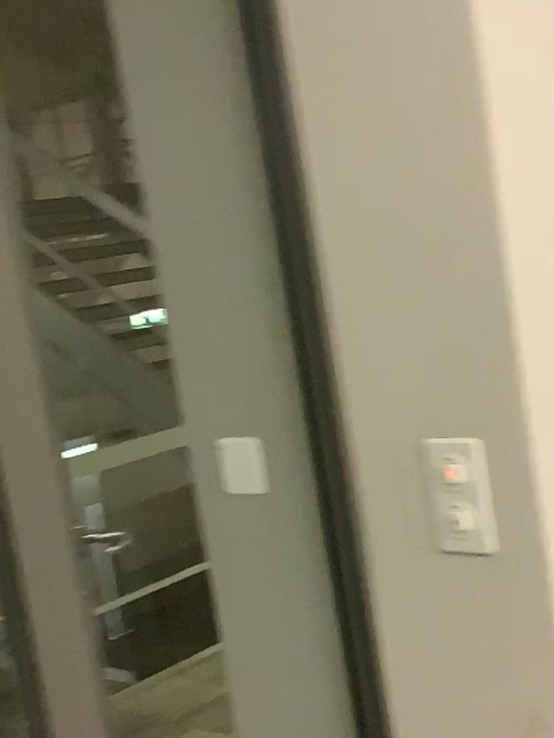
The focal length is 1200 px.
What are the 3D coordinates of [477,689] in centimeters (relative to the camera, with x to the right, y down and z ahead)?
(25, 40, 149)

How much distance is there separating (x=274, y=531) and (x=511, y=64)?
0.75 metres

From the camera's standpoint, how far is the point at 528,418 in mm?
1336

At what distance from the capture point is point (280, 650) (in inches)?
68.7

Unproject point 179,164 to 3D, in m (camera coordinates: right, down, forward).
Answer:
(-0.14, -0.29, 1.71)

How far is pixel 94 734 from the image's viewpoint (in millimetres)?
1260

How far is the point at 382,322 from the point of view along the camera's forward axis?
149cm

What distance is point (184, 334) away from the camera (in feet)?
5.71

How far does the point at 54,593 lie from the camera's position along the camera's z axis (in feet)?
4.13

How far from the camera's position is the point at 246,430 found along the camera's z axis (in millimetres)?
1707

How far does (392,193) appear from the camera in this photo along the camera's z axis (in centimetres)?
144

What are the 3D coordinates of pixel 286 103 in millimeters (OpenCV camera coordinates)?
(12, -340, 1539)

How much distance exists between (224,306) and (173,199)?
18 centimetres

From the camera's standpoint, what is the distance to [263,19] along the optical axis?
1.54 meters
